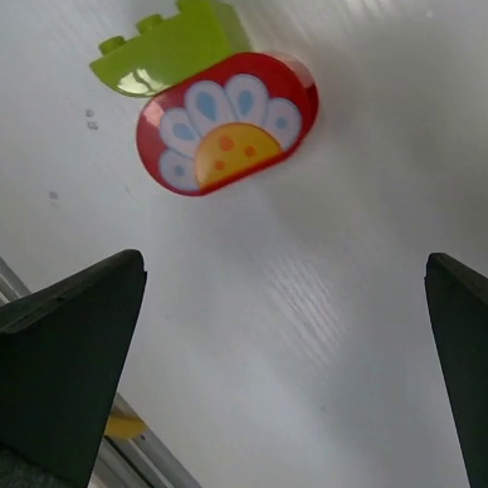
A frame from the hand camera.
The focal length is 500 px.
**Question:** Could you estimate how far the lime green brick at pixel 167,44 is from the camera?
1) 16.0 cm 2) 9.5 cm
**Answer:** 1) 16.0 cm

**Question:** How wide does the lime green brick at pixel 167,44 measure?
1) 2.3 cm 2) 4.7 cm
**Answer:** 1) 2.3 cm

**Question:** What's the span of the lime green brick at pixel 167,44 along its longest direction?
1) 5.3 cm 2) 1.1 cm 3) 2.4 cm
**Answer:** 1) 5.3 cm

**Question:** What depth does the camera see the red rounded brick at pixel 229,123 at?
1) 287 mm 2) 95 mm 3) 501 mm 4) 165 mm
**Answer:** 4) 165 mm

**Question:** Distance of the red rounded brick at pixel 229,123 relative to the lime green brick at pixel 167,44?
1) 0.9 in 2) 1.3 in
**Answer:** 2) 1.3 in

